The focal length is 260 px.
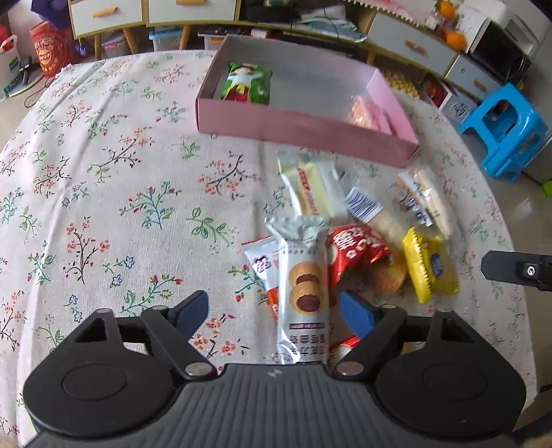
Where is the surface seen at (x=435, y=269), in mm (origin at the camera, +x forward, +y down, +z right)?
(187, 30, 139)

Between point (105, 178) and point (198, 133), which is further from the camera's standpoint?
point (198, 133)

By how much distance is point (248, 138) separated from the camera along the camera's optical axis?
25.4cm

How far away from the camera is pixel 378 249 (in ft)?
0.575

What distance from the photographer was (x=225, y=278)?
0.184 metres

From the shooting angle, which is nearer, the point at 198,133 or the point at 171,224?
the point at 171,224

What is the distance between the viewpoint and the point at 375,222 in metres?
0.210

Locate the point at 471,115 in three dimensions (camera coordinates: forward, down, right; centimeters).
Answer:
(93.8, -62.2, 103.7)

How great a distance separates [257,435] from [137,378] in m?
0.033

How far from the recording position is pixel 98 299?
6.22 inches

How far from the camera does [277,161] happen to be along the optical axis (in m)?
0.246

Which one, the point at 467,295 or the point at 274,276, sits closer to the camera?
the point at 274,276

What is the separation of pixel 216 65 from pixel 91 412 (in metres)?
0.331

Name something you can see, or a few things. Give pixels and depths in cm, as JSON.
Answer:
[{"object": "jam-biscuit packet", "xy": [304, 293], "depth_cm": 15.0}, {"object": "pink box", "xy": [304, 129], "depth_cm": 24.3}]

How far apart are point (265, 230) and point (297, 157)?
82mm

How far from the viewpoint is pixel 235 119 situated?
0.759 feet

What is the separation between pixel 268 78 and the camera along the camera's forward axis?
25.3cm

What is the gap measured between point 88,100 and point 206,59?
0.188 metres
